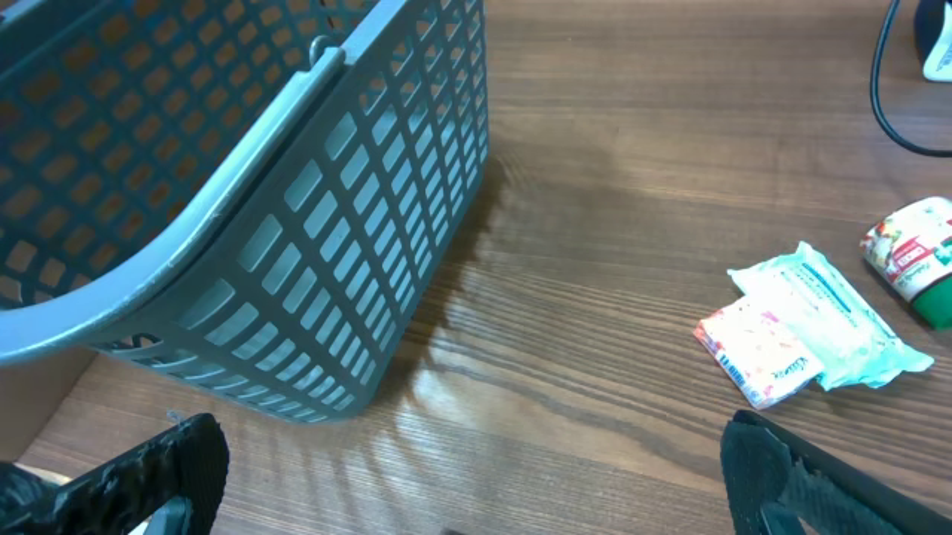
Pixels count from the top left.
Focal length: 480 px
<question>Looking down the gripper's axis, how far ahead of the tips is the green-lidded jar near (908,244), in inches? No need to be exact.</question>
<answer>10 inches</answer>
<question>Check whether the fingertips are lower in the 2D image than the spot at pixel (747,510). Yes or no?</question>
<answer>no</answer>
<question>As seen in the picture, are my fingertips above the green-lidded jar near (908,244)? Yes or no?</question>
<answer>no</answer>
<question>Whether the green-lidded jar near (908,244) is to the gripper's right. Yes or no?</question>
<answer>yes</answer>
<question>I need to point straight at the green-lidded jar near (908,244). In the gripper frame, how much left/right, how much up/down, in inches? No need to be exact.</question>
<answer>right by 13 inches, then down by 3 inches</answer>
